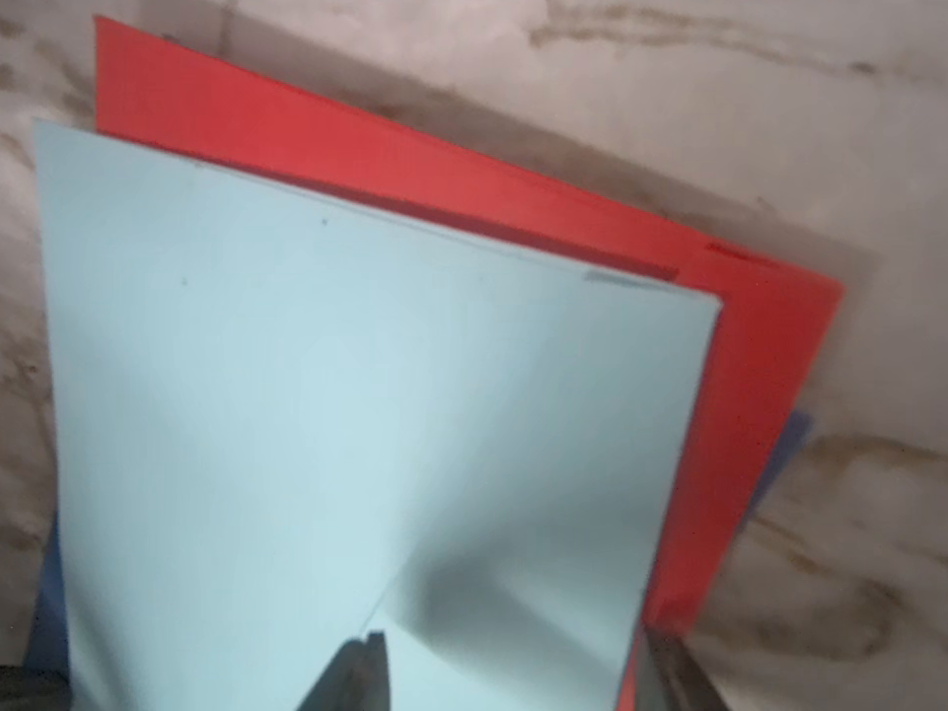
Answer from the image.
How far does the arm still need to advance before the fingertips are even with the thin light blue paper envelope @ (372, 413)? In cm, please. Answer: 1.9 cm ahead.
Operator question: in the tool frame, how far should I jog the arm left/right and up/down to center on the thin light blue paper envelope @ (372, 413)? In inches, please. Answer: You'd move 0.9 in to the left and 1.1 in up.
